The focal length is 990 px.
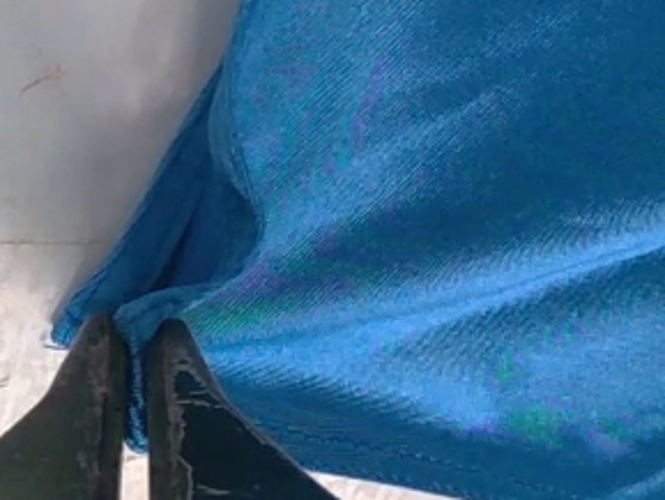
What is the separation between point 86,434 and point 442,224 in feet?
0.253

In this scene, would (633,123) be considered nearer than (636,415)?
Yes

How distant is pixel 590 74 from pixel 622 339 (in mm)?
65

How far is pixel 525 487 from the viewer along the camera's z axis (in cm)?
21.8

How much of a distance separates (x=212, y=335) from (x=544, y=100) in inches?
2.36

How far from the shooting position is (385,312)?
16.4cm

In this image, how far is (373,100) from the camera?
0.138 m

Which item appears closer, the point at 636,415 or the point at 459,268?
the point at 459,268

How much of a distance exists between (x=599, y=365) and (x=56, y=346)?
103 mm

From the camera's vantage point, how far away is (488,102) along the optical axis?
0.143m

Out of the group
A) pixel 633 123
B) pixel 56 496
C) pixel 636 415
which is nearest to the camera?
pixel 56 496

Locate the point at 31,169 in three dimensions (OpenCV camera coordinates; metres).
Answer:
(-0.041, -0.011, 0.129)

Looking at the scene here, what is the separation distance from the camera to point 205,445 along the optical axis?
0.092 meters

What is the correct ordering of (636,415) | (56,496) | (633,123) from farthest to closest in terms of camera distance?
(636,415) > (633,123) > (56,496)

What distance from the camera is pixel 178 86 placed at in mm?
127

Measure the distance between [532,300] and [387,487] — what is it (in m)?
0.056

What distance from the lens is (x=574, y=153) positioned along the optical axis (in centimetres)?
15.4

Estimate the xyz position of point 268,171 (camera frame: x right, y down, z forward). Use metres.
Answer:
(-0.010, -0.011, 0.139)

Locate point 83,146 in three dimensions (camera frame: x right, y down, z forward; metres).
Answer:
(-0.033, -0.014, 0.129)

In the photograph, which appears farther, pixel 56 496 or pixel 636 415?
pixel 636 415

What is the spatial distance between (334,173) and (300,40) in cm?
2.3

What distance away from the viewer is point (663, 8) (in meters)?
0.142

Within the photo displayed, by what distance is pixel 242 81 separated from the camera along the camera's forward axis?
129 millimetres
